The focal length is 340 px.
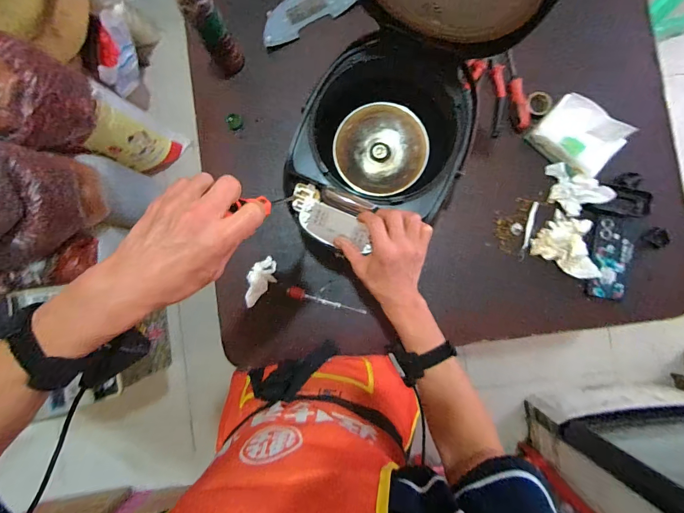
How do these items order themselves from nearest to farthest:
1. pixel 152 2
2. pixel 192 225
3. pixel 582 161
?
pixel 192 225, pixel 582 161, pixel 152 2

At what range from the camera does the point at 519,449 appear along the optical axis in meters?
1.362

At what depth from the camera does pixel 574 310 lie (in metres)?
0.682

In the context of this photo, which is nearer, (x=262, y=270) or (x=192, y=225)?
(x=192, y=225)

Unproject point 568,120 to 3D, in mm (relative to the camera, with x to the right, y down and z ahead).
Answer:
(414, -248, 623)

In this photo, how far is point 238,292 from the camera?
685 millimetres

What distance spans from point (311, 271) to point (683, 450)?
134.7cm

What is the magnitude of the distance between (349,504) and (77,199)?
102.6cm

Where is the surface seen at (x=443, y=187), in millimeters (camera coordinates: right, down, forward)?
(160, -109, 539)

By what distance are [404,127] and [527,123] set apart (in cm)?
24.9

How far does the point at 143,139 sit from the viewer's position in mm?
1254

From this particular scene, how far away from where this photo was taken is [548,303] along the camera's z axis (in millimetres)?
679

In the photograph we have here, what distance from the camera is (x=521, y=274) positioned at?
26.95 inches

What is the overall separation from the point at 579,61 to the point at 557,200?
1.323ft

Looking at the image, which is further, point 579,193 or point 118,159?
point 118,159

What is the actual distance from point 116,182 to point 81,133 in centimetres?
24.0

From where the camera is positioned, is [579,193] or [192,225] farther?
[579,193]

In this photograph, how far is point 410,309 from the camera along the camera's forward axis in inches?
18.50

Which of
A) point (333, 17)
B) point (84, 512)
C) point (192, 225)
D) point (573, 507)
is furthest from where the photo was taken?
point (84, 512)

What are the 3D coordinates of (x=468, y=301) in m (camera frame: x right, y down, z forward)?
(0.258, 0.093, 0.698)

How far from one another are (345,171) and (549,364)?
1441 mm

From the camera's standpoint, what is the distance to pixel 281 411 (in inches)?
17.71

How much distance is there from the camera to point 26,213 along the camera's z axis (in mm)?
829
